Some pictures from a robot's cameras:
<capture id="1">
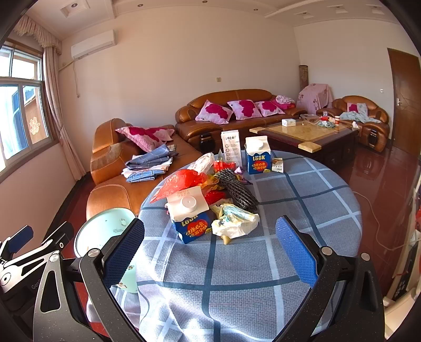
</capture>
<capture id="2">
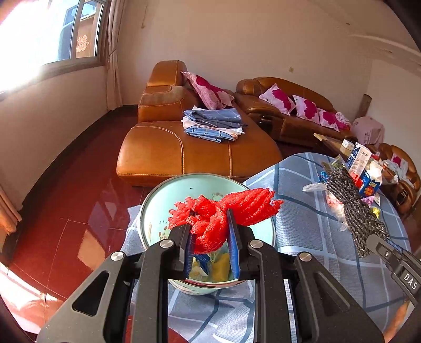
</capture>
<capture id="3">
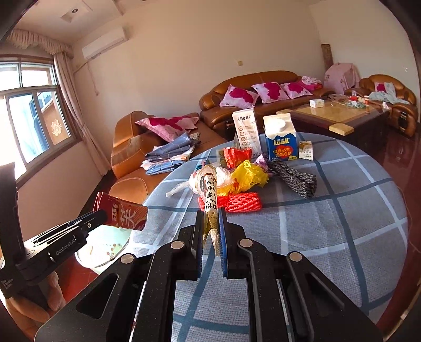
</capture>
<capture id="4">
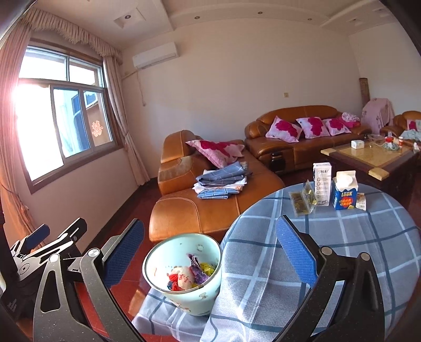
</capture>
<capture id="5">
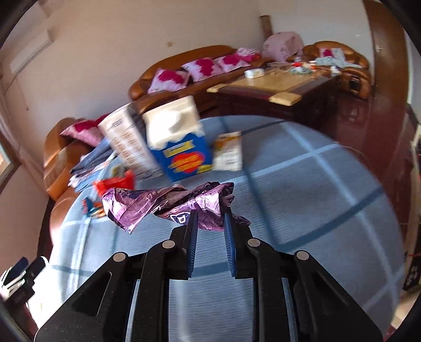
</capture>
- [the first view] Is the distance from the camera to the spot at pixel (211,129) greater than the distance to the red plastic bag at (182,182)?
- Yes
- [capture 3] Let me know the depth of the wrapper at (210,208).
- 13 centimeters or so.
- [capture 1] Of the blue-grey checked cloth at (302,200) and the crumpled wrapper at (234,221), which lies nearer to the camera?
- the crumpled wrapper
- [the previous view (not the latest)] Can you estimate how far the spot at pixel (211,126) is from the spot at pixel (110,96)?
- My estimate is 178 centimeters.
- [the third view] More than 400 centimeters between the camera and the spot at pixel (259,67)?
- No
